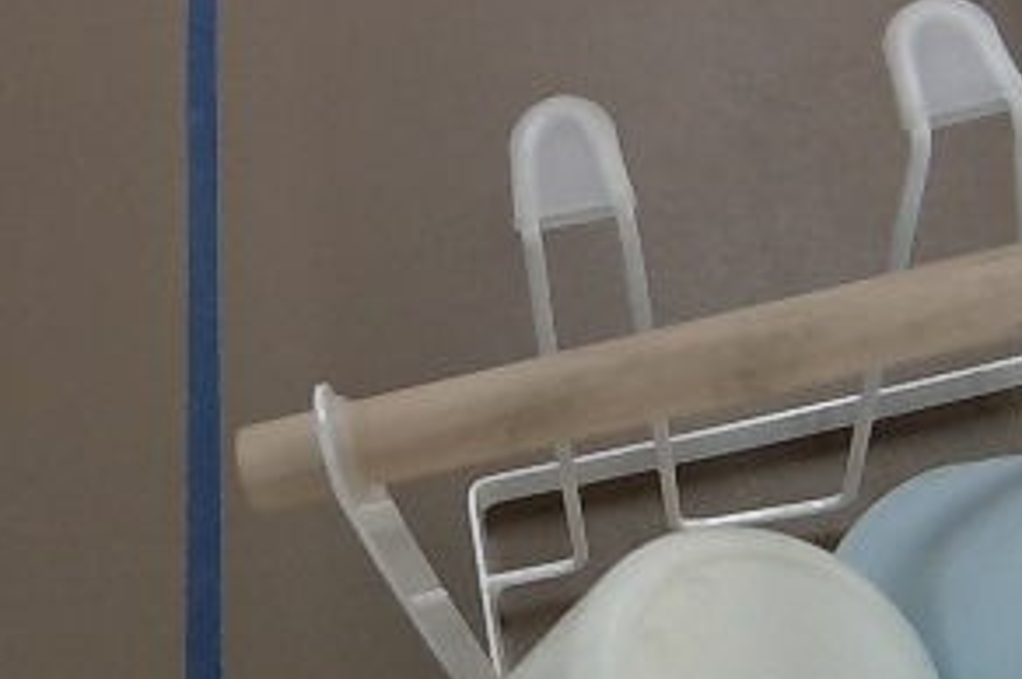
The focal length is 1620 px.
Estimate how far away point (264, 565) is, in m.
0.434
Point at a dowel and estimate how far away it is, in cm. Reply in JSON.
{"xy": [764, 351], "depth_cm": 23.4}
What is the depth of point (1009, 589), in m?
0.226
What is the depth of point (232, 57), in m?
0.525
